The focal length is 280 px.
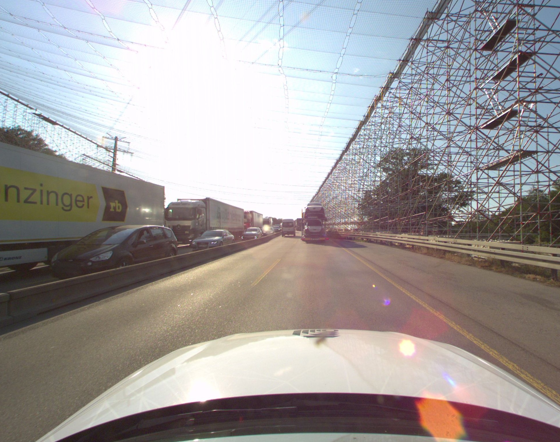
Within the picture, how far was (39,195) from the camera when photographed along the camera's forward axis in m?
9.93

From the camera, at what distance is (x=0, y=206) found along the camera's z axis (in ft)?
28.9

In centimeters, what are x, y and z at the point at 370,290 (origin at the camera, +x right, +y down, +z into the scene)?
(216, 162, 638)

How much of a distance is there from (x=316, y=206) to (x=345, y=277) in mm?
17463

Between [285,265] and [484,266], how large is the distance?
7.23 m

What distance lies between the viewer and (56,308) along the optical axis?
5915mm

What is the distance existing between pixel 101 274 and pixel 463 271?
10138 mm

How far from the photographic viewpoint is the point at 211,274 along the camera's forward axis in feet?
31.0

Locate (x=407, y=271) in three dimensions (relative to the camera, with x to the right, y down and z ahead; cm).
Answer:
(419, 163, 871)

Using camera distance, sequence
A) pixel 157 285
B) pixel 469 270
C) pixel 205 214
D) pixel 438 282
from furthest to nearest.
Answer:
pixel 205 214, pixel 469 270, pixel 157 285, pixel 438 282

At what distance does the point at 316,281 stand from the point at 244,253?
9703 millimetres

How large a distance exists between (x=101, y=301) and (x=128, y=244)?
11.1 ft

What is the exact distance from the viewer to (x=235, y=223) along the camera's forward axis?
1328 inches

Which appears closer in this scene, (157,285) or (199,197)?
(157,285)

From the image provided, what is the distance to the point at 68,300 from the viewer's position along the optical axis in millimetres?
6071

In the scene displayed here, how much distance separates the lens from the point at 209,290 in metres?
6.88

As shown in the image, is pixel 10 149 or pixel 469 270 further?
pixel 10 149

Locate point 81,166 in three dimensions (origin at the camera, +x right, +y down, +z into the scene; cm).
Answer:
(-740, -205, 1160)

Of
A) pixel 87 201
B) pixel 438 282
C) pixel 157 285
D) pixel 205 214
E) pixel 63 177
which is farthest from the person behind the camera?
pixel 205 214

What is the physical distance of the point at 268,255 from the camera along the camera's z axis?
15020 mm

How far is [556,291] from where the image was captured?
5.44 meters

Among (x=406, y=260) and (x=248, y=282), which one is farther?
(x=406, y=260)

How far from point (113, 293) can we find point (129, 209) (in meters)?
8.17
